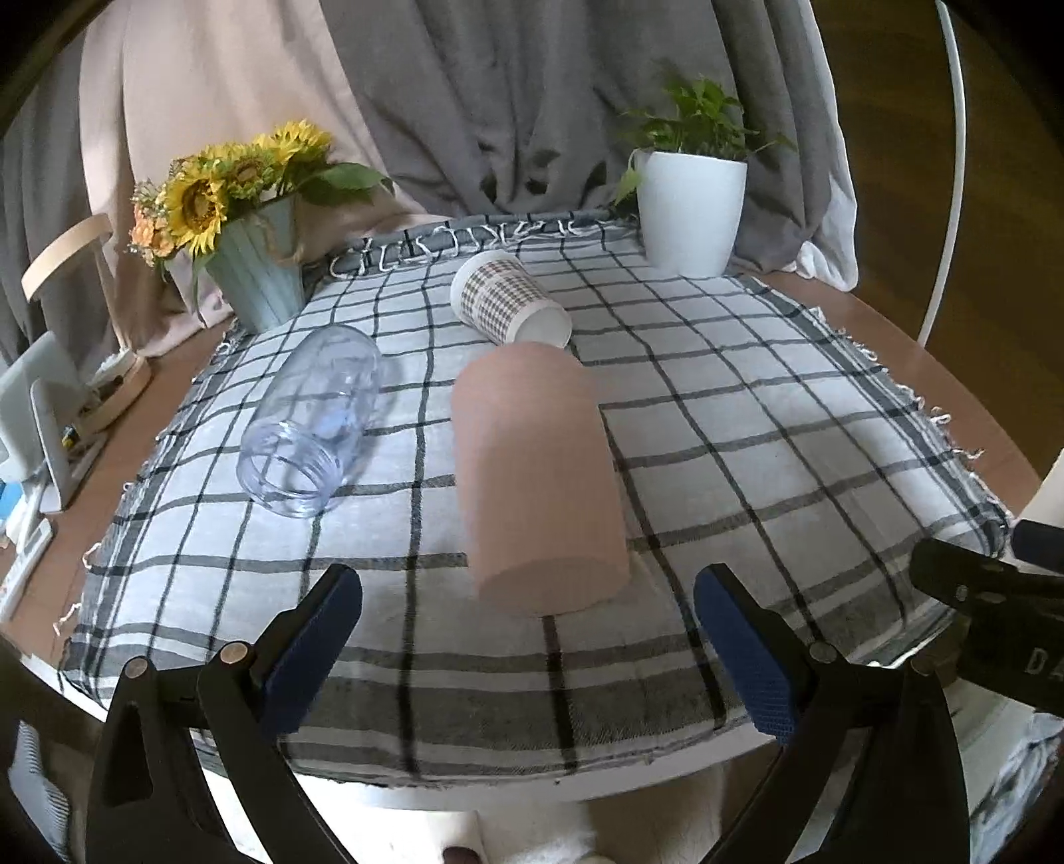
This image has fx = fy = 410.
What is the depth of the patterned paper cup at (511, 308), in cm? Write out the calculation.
Actual span ≈ 5.6 cm
Edge pixels: (485, 335), (537, 283)
Span in the image = √((537 - 485)² + (335 - 283)²) = 74 px
Distance from the camera = focal length × actual span / span in the image = 410 × 5.6 / 74 = 31.0 cm
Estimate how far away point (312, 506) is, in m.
0.217
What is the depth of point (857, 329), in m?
0.351
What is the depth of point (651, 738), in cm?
12.2
